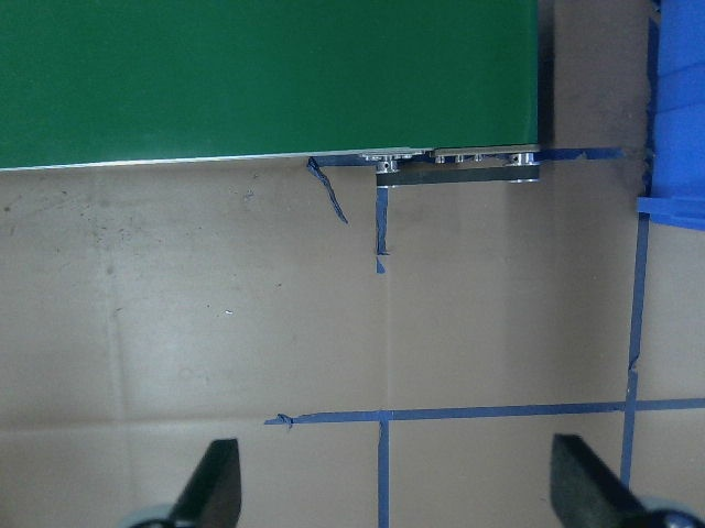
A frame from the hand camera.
To face the blue bin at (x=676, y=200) head-on, the hand should translate 24.3 centimetres right and 8.0 centimetres up.
The distance between the lens and the blue bin is 40.6 centimetres.
